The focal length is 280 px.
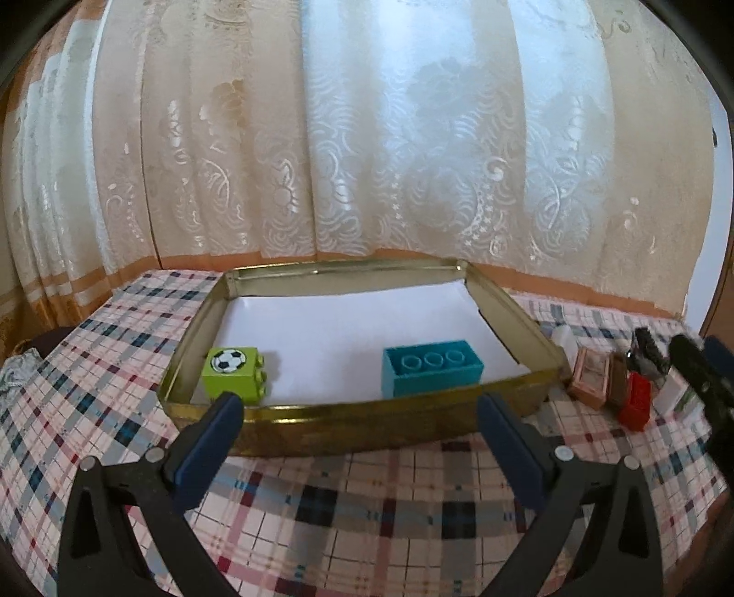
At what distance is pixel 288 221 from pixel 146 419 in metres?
0.289

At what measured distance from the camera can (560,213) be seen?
0.923 feet

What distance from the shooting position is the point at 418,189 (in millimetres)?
329

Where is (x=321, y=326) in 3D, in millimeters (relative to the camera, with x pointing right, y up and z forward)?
(-38, -12, 279)

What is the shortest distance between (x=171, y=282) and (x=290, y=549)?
0.424m

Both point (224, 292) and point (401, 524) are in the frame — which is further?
point (224, 292)

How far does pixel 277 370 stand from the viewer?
0.733 ft

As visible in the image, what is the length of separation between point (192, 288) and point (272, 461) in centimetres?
31.3

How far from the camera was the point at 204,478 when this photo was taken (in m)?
0.065

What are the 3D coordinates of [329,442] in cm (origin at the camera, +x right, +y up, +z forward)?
(-1.8, -7.8, 15.7)

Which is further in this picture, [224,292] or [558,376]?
[224,292]

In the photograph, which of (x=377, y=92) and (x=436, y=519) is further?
(x=377, y=92)

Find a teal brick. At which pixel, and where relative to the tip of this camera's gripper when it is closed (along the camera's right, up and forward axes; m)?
(431, 372), offset (0.045, -0.001, 0.036)

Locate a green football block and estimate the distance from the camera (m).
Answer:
(234,374), 0.172 m

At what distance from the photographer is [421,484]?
0.146 meters

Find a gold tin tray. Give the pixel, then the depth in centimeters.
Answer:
(367, 425), 15.2 centimeters

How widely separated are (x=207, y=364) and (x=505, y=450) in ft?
0.608

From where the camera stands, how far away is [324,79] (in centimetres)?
23.1

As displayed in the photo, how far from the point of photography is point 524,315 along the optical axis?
22.2cm

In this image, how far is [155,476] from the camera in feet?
0.164
